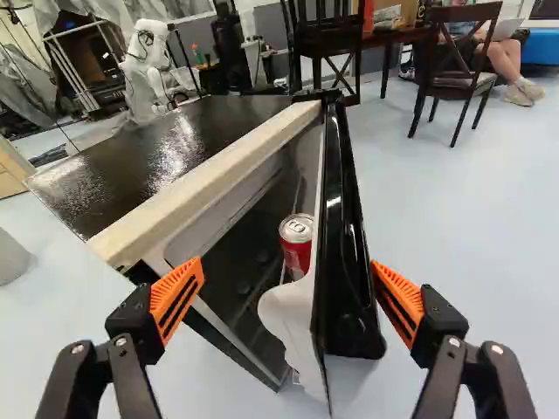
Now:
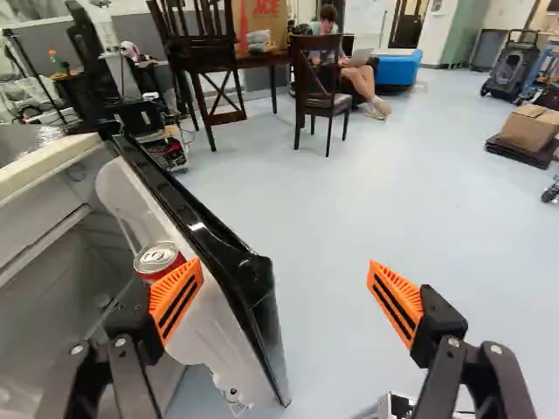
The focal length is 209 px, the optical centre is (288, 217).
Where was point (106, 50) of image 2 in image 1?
[246, 39]
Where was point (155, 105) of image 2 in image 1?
[283, 90]
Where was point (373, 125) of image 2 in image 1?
[513, 111]
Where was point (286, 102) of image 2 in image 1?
[394, 86]
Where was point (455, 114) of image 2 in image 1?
out of view
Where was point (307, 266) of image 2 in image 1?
[433, 267]
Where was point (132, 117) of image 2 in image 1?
hidden
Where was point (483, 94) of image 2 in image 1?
out of view
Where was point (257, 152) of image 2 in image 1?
[364, 139]
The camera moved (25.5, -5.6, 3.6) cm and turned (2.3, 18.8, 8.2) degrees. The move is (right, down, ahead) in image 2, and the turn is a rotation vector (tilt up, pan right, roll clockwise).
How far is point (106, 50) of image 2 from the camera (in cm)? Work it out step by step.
In image 1: (246, 39)
Lens distortion: too large to triangulate
Depth by eye ≈ 138.9 cm
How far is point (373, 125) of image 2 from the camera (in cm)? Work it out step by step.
In image 1: (513, 111)
Lens distortion: too large to triangulate
Depth by eye ≈ 254.4 cm
